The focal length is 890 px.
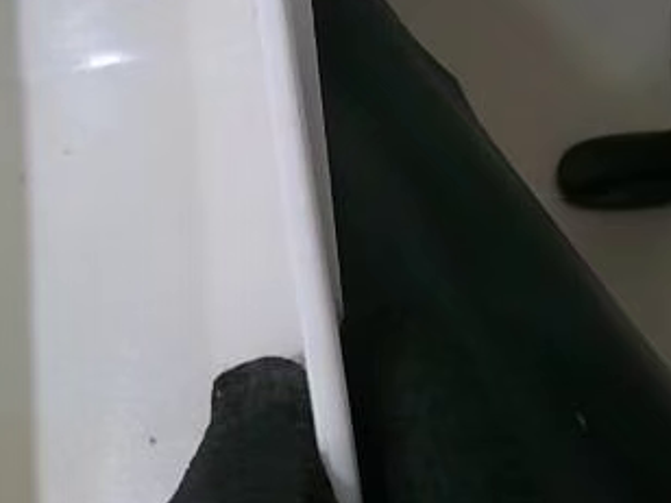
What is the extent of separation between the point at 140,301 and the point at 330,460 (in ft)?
0.237

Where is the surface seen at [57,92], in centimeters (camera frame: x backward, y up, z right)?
(-15.8, 2.9, -5.0)

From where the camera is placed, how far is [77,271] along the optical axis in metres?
0.145

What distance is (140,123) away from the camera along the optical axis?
14.9 centimetres

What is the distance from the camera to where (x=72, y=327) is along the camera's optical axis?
14.2cm

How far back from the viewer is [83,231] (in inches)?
5.78

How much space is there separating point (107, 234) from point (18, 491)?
0.044 m

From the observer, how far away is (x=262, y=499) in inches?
2.62

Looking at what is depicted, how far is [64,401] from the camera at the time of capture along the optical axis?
13.9cm

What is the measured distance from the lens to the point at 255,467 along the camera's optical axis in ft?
0.229

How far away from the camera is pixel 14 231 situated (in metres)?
0.153

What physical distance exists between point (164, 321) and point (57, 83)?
0.053 m

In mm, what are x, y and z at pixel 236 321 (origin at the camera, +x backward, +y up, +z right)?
(-128, -10, -14)

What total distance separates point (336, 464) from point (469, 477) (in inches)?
0.49

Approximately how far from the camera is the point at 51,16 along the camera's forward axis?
6.45 inches

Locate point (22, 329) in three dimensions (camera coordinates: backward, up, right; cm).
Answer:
(-14.5, -1.3, -5.2)
